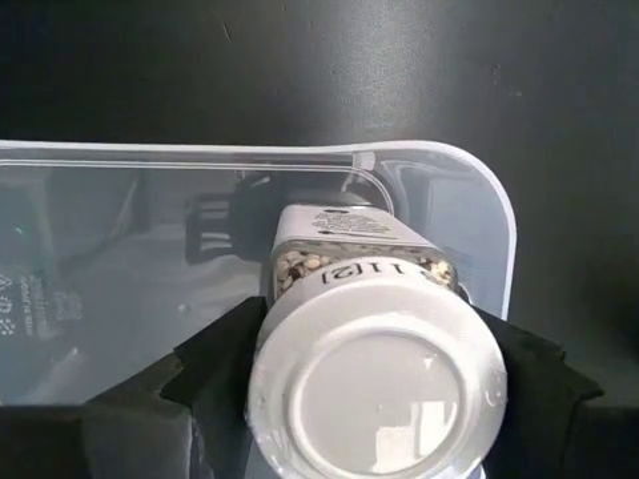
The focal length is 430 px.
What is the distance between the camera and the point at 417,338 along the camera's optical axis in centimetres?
7.3

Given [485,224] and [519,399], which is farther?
[485,224]

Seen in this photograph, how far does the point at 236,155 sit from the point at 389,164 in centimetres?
6.7

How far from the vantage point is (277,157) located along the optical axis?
0.615 feet

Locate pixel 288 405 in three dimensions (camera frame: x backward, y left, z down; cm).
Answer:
(-7.3, 0.5, 2.8)

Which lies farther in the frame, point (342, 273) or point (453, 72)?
point (453, 72)

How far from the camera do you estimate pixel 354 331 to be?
7.2 cm

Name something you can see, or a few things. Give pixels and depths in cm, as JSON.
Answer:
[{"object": "white-lidded jar", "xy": [362, 260], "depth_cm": 8.3}]

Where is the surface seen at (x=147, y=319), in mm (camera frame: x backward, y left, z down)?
(-196, 79, 37)

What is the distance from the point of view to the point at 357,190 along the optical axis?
190 millimetres

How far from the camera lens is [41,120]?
178 millimetres

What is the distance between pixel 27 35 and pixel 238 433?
181 millimetres

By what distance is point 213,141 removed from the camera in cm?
18.6

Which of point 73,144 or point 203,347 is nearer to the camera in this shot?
point 203,347

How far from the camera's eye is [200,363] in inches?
2.75

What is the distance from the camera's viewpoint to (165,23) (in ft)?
0.579

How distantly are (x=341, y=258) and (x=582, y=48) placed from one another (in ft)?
0.566

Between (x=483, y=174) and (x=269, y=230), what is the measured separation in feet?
0.326
